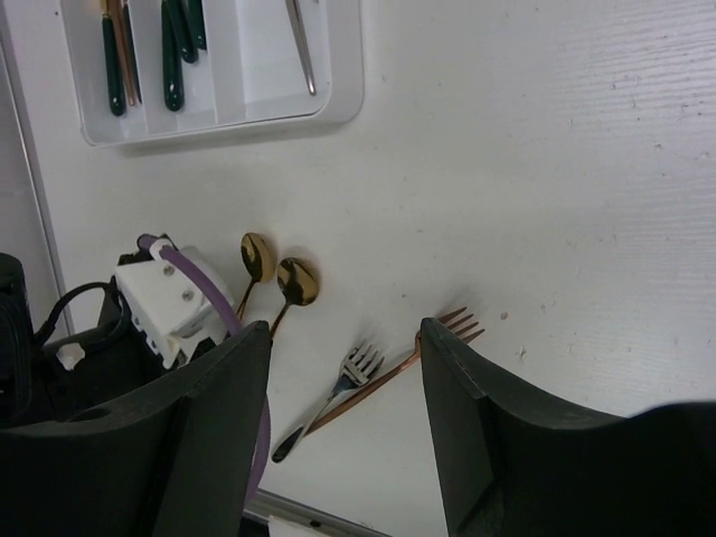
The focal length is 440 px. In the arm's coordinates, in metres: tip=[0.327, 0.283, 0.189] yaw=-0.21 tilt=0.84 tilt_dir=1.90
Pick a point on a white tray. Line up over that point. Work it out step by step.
White tray: at (244, 84)
Where the gripper would land: (477, 261)
Error right in the image ≈ -0.181 m
Error up in the image ≈ 0.128 m
Image right, in the arm's axes = (cos(yaw), sin(yaw)) = (cos(-0.21), sin(-0.21)) = (0.978, -0.208)
Image up, in the arm's axes = (-sin(yaw), cos(yaw)) = (0.208, 0.978)
Move = error right · image right + error up · image up = -0.181 · (0.978, -0.208) + 0.128 · (0.208, 0.978) = (-0.150, 0.163) m
New position = tip + move = (0.327, 0.283) + (-0.150, 0.163) = (0.177, 0.446) m
Distance to move = √((-0.150)² + 0.163²) = 0.222 m
Lined up to begin with (within 0.02 m)? 0.222 ≥ 0.02, so no
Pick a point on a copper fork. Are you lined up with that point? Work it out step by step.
Copper fork: at (361, 394)
Where the gripper would land: (477, 261)
Error right in the image ≈ -0.088 m
Error up in the image ≈ -0.112 m
Image right, in the arm's axes = (cos(yaw), sin(yaw)) = (cos(-0.21), sin(-0.21)) = (0.978, -0.208)
Image up, in the arm's axes = (-sin(yaw), cos(yaw)) = (0.208, 0.978)
Move = error right · image right + error up · image up = -0.088 · (0.978, -0.208) + (-0.112) · (0.208, 0.978) = (-0.109, -0.091) m
New position = tip + move = (0.327, 0.283) + (-0.109, -0.091) = (0.218, 0.192) m
Distance to move = √((-0.109)² + (-0.091)²) = 0.142 m
Lined up (within 0.02 m)? 0.142 ≥ 0.02, so no
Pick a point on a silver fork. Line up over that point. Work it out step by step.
Silver fork: at (359, 366)
Where the gripper would land: (477, 261)
Error right in the image ≈ -0.090 m
Error up in the image ≈ -0.090 m
Image right, in the arm's axes = (cos(yaw), sin(yaw)) = (cos(-0.21), sin(-0.21)) = (0.978, -0.208)
Image up, in the arm's axes = (-sin(yaw), cos(yaw)) = (0.208, 0.978)
Move = error right · image right + error up · image up = -0.090 · (0.978, -0.208) + (-0.090) · (0.208, 0.978) = (-0.107, -0.069) m
New position = tip + move = (0.327, 0.283) + (-0.107, -0.069) = (0.220, 0.214) m
Distance to move = √((-0.107)² + (-0.069)²) = 0.127 m
Lined up to begin with (within 0.02 m)? 0.127 ≥ 0.02, so no
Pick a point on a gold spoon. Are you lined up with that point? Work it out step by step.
Gold spoon: at (297, 274)
Where the gripper would land: (477, 261)
Error right in the image ≈ -0.136 m
Error up in the image ≈ -0.018 m
Image right, in the arm's axes = (cos(yaw), sin(yaw)) = (cos(-0.21), sin(-0.21)) = (0.978, -0.208)
Image up, in the arm's axes = (-sin(yaw), cos(yaw)) = (0.208, 0.978)
Move = error right · image right + error up · image up = -0.136 · (0.978, -0.208) + (-0.018) · (0.208, 0.978) = (-0.137, 0.011) m
New position = tip + move = (0.327, 0.283) + (-0.137, 0.011) = (0.190, 0.294) m
Distance to move = √((-0.137)² + 0.011²) = 0.137 m
Lined up (within 0.02 m)? 0.137 ≥ 0.02, so no
